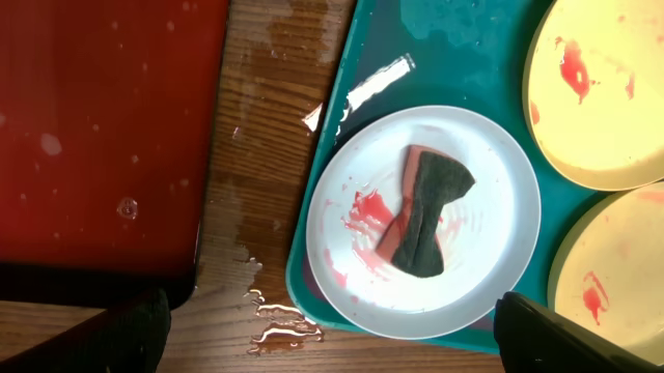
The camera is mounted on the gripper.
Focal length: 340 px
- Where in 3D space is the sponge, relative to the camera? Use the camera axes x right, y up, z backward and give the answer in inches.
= [3.1, 0.2, -9.7]
